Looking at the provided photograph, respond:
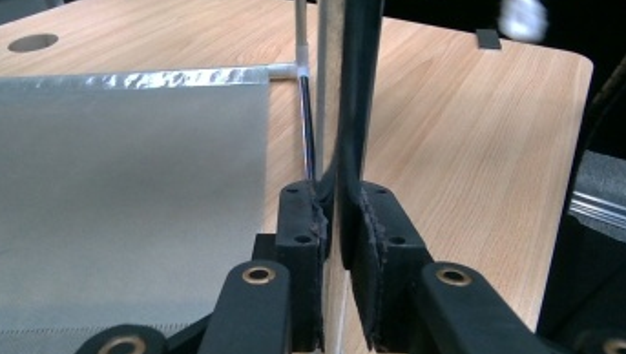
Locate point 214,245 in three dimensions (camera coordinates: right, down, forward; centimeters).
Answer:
(-5.3, 3.7, 20.8)

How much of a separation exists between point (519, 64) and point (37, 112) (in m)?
0.421

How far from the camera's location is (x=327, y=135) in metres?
0.079

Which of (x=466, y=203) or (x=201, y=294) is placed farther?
(x=466, y=203)

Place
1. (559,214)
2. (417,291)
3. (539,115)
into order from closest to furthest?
(417,291), (559,214), (539,115)

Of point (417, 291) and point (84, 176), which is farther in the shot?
point (84, 176)

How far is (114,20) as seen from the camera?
1.502ft

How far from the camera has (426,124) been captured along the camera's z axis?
297 mm

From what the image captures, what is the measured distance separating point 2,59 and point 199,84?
0.723 feet

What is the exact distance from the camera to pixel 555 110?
314 mm

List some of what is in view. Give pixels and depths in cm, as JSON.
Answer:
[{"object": "upright corner post", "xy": [331, 108], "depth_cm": 7.5}]

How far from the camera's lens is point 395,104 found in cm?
31.8

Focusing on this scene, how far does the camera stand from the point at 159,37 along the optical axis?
1.379 ft

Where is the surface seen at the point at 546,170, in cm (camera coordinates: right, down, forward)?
(14.8, -0.4, 25.8)

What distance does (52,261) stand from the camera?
0.646ft

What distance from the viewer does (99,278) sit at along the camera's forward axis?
0.190 meters

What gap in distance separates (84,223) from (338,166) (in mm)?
195

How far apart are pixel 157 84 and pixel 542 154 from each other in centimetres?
30.5
